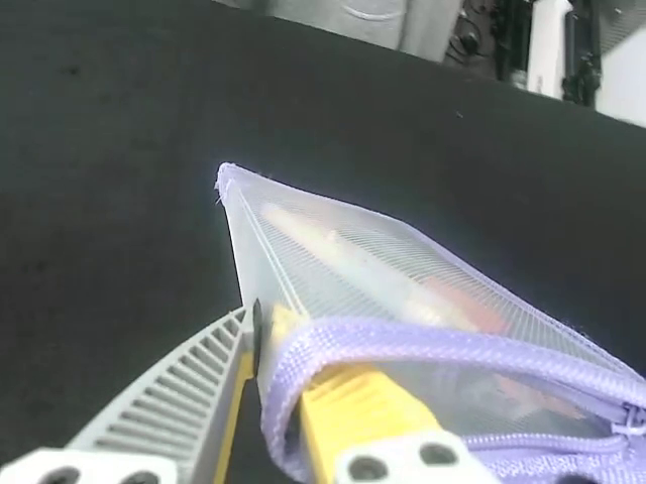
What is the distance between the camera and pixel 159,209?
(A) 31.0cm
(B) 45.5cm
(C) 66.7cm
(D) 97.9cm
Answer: (A)
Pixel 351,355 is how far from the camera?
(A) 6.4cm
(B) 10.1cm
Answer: (B)
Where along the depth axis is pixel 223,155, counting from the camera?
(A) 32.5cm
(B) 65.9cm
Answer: (A)
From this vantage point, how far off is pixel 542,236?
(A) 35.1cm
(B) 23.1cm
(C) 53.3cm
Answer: (A)
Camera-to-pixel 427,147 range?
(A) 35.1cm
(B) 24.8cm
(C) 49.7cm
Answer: (A)
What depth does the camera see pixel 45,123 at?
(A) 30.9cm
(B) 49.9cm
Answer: (A)
